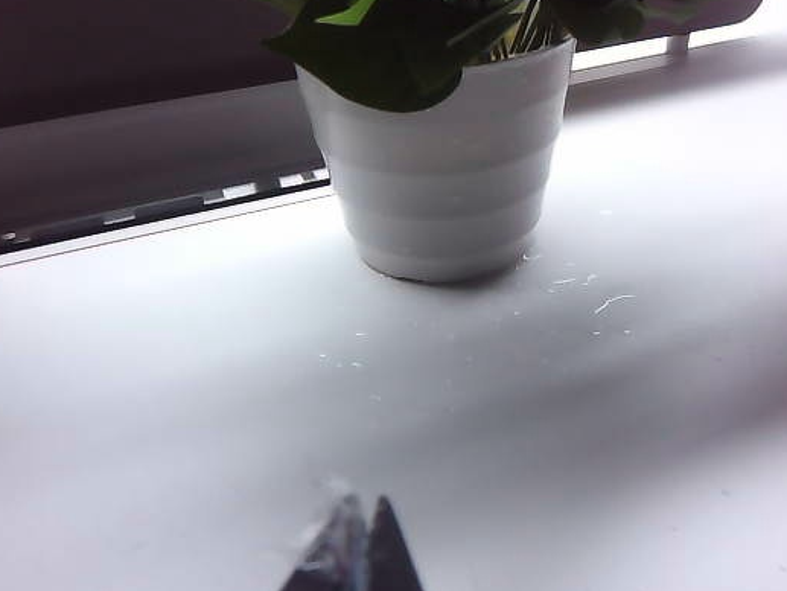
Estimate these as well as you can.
> how far ahead of the gripper tips is the pot @ (439, 185) along its axis
A) 132 mm
B) 488 mm
C) 254 mm
D) 938 mm
C)
> lateral delta fingertips to the pot @ (439, 185)
Give it in millimetres.
11 mm right
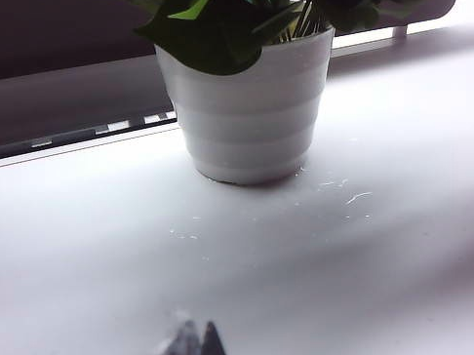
> how far ahead of the gripper tips is the pot @ (246, 122) along its axis
A) 1003 mm
B) 505 mm
C) 254 mm
D) 128 mm
C)
> lateral delta fingertips to the pot @ (246, 122)
Give it in millimetres.
11 mm right
